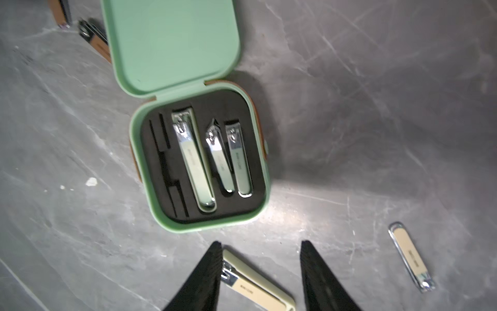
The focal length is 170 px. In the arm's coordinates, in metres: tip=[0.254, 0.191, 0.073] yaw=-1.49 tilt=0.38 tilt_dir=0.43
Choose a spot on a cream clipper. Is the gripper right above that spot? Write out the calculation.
Cream clipper: at (255, 284)
Where the gripper would land: (261, 210)
Offset right in the image ≈ -0.006 m
Offset up in the image ≈ -0.070 m
Image right, in the arm's axes = (cos(yaw), sin(yaw)) = (cos(-1.49), sin(-1.49)) = (0.081, -0.997)
Image up, in the arm's axes = (-sin(yaw), cos(yaw)) = (0.997, 0.081)
Move = offset right * image right + offset up * image up = -0.006 * (0.081, -0.997) + (-0.070) * (0.997, 0.081) = (-0.070, 0.000) m
Goal = tip + move = (0.254, 0.191) + (-0.070, 0.000) = (0.184, 0.191) m
Length of the move = sqrt((-0.070)^2 + 0.000^2) = 0.070 m
Lined up (within 0.02 m)? 0.070 >= 0.02, so no
